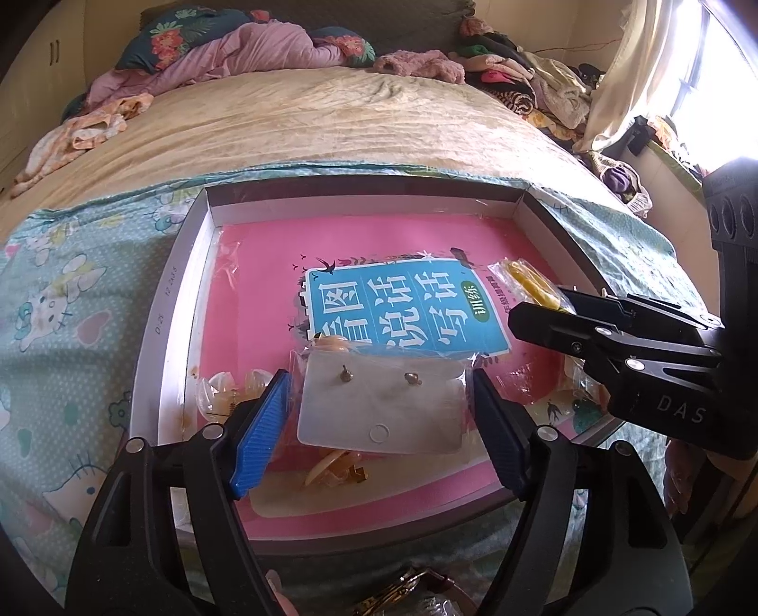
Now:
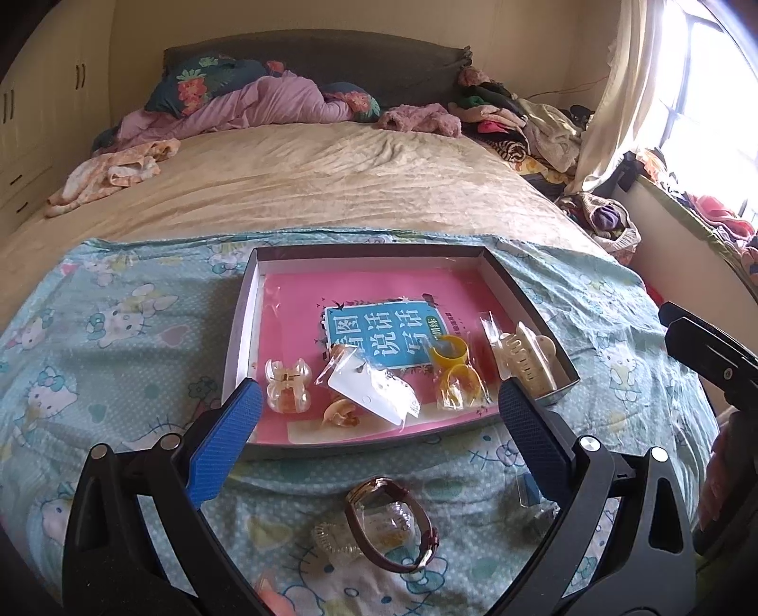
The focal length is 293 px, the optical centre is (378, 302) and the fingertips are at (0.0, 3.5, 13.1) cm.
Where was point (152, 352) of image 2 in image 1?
[68, 355]
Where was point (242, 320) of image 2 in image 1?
[174, 296]
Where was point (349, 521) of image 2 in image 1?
out of view
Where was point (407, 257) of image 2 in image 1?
[423, 196]
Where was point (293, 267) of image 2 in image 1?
[260, 213]
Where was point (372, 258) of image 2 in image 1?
[373, 197]
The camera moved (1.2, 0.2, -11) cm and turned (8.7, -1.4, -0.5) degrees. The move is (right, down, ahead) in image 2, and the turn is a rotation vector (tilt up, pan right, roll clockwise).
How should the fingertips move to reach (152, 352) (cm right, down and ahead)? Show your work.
Same point in image 1: (68, 355)
Lens distortion: too large to triangulate
Estimated depth ~ 21.5 cm
Right of the camera ~ -21.6 cm
Down from the camera ~ 4.8 cm
Offset = (right, down, depth) - fingertips = (-21.6, 4.8, 21.5) - (0.0, 3.5, 13.1) = (-21.6, 1.3, 8.4) cm
Would the fingertips close on that exact spot? no
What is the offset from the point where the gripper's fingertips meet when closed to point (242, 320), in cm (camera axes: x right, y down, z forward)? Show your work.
Same point in image 1: (174, 296)
Lens distortion: too large to triangulate
Estimated depth ~ 24.7 cm
Right of the camera ~ -12.5 cm
Down from the camera ~ 1.6 cm
Offset = (right, down, depth) - fingertips = (-12.5, 1.6, 24.7) - (0.0, 3.5, 13.1) = (-12.5, -1.9, 11.6) cm
Would the fingertips close on that exact spot? no
